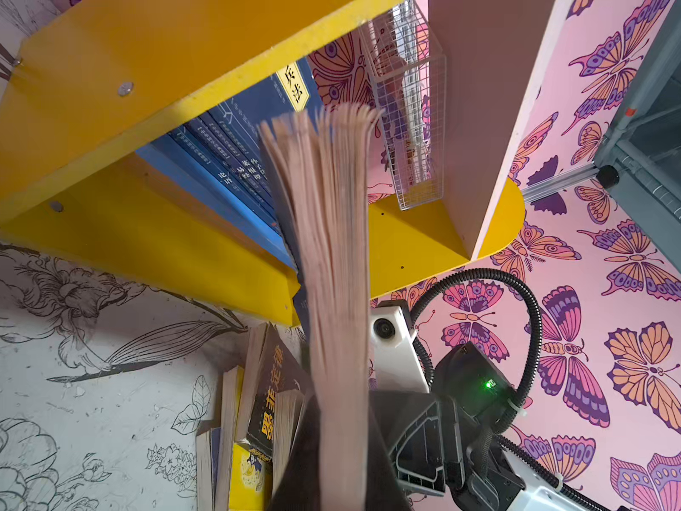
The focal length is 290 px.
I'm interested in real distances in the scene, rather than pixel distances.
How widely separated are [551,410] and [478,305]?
0.284 metres

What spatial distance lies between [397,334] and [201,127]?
224 mm

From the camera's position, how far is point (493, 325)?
2.726 feet

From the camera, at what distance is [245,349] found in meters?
0.449

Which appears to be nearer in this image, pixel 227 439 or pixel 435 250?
pixel 227 439

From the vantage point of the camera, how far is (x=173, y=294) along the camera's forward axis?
346 mm

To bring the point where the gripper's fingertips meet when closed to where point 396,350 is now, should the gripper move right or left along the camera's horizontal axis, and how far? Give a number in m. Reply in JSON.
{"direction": "right", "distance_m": 0.055}

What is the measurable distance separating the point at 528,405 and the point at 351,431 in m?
0.873

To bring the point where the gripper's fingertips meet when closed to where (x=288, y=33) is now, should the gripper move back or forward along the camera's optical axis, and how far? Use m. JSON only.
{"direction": "forward", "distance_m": 0.052}

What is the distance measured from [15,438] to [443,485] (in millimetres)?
295

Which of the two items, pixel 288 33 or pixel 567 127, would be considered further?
pixel 567 127

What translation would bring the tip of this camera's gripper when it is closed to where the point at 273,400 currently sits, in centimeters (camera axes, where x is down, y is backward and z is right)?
(13.4, -29.5, -8.9)

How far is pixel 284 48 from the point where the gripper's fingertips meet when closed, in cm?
16.3

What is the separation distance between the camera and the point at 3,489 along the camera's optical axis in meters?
0.168

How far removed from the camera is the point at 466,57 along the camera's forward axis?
29.1cm

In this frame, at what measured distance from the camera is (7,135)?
8.32 inches

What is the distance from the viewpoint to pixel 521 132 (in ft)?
0.865

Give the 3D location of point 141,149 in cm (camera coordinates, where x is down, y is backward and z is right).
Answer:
(-6.2, -17.6, -12.4)

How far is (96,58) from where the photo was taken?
0.207 meters

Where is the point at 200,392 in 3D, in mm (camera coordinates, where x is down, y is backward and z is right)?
(149, -335, -164)

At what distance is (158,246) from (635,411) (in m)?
1.015

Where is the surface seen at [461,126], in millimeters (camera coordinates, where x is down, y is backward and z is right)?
(-155, -364, 154)

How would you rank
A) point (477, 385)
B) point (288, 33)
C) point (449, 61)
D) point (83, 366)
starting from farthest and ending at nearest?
point (449, 61) → point (477, 385) → point (83, 366) → point (288, 33)

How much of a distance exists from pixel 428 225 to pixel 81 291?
562 mm

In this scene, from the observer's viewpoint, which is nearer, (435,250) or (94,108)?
(94,108)

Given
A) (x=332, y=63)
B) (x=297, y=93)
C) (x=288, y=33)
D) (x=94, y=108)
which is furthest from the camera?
(x=332, y=63)

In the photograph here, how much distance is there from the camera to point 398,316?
27.0 cm
